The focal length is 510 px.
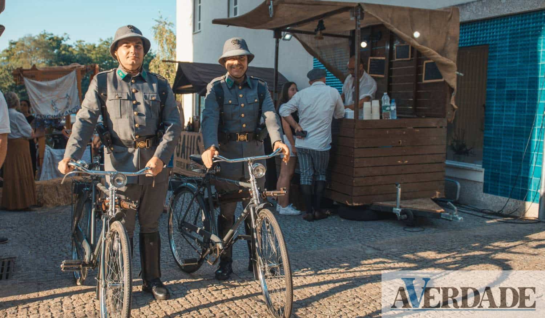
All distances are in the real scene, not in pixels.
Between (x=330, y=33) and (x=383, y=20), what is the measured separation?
128 inches

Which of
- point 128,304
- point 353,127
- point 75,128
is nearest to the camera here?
point 128,304

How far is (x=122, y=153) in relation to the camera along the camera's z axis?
389 cm

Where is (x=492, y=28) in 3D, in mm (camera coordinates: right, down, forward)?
(3324, -1973, 7688)

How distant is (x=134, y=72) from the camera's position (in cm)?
391

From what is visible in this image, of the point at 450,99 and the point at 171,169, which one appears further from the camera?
the point at 450,99

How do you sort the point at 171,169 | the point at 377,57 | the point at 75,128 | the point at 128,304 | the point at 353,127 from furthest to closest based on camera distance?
the point at 377,57, the point at 353,127, the point at 171,169, the point at 75,128, the point at 128,304

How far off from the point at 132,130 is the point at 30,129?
186 inches

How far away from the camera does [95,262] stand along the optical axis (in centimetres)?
384

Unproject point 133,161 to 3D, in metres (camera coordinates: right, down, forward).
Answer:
(-1.06, 0.02, 3.89)

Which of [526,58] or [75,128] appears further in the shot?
[526,58]

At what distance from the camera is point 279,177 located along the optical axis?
769 cm

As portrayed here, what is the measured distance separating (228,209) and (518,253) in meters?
3.20

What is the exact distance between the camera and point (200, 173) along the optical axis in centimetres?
486

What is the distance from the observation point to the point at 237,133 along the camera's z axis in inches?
182

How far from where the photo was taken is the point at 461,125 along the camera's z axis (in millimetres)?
8609

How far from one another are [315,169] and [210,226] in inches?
122

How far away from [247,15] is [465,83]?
375cm

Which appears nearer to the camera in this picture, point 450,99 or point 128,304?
point 128,304

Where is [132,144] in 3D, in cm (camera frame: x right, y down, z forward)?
(-107, -11, 387)

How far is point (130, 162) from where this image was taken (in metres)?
3.89

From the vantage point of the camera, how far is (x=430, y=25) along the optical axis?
22.6 ft

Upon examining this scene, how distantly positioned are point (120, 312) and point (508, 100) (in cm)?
637
